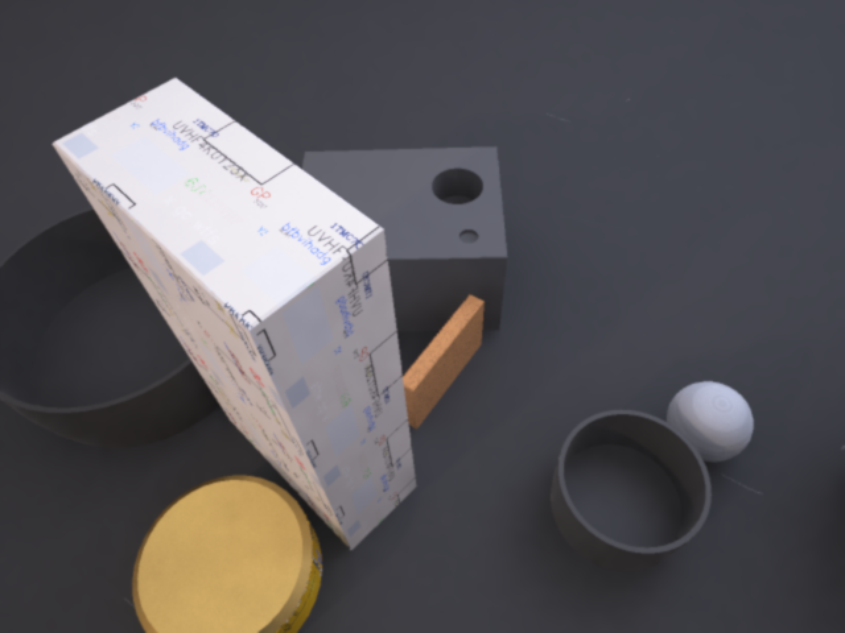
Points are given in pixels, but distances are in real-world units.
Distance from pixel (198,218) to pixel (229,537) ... 18 cm
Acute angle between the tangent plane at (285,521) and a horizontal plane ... 0 degrees
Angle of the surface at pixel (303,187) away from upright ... 90 degrees
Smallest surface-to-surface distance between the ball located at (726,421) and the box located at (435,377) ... 11 cm
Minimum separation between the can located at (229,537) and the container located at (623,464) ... 12 cm
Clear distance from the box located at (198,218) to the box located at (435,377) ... 2 cm
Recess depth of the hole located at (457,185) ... 2 cm
